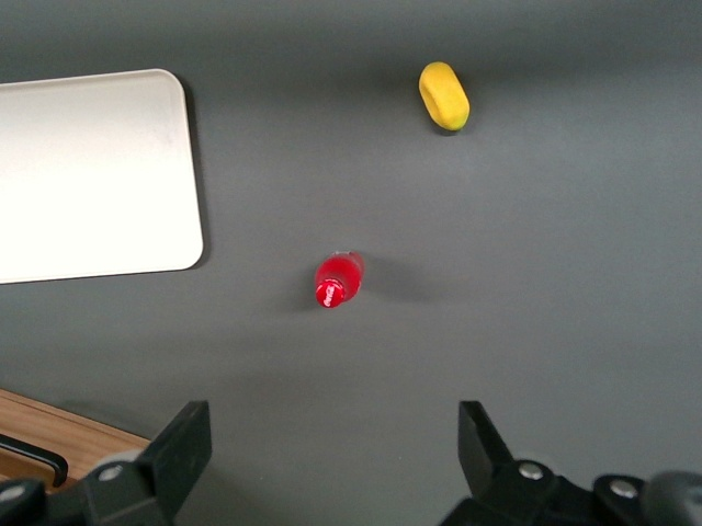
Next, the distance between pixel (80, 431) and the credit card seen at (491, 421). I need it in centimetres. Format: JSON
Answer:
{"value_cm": null}
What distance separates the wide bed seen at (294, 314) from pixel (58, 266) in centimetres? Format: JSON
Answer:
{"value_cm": null}
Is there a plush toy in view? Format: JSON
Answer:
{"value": false}
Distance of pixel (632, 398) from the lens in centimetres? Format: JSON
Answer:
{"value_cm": 60.8}
